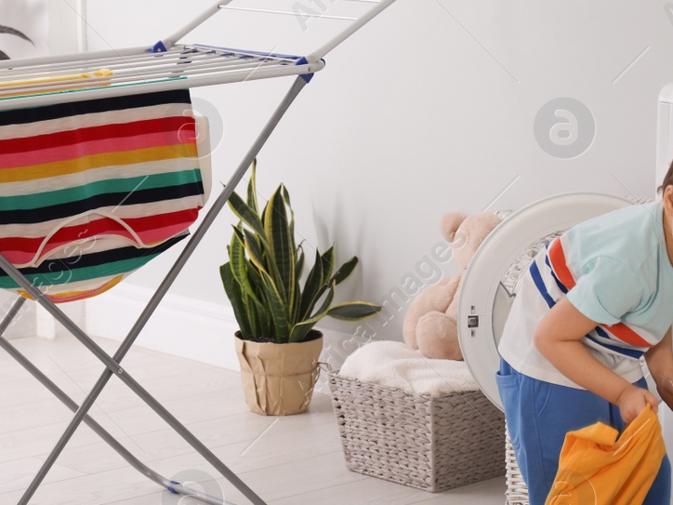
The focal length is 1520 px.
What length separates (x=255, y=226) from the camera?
3443 millimetres

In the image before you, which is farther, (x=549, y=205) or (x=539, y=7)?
(x=539, y=7)

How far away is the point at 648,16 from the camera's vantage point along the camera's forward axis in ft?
9.67

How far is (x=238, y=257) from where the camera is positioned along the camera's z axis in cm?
351

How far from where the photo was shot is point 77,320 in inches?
173

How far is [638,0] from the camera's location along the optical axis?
2.96 metres

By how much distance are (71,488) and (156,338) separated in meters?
1.12

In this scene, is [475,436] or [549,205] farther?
[475,436]

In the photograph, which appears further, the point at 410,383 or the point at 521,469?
the point at 410,383

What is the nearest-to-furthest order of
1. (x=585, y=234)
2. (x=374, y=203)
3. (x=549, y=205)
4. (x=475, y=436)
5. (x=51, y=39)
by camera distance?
(x=585, y=234) → (x=549, y=205) → (x=475, y=436) → (x=374, y=203) → (x=51, y=39)

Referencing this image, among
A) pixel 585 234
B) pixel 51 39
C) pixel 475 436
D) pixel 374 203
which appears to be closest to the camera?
pixel 585 234

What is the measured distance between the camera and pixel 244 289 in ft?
11.5

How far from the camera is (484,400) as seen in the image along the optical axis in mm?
3051

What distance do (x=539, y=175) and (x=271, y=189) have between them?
36.3 inches

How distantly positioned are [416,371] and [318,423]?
518 mm

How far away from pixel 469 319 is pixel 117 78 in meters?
0.73

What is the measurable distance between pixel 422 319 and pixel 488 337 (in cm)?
50

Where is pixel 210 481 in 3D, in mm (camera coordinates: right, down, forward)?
(-255, 464, 3076)

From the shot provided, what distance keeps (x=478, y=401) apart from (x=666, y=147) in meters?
0.76

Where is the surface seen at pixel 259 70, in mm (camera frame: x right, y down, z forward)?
(-126, -300, 2527)

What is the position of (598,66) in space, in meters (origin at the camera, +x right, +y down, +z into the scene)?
(0.52, -0.37, 3.05)

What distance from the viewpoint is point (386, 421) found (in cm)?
306

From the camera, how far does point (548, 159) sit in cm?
316
